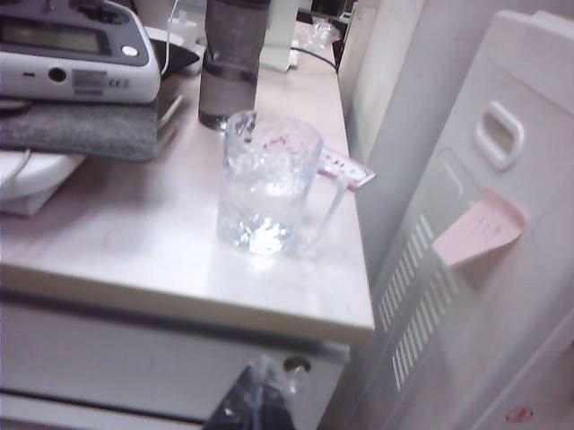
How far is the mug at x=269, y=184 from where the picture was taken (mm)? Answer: Approximately 312 mm.
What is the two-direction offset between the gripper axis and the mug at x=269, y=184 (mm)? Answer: Left by 12 mm / down by 50 mm.
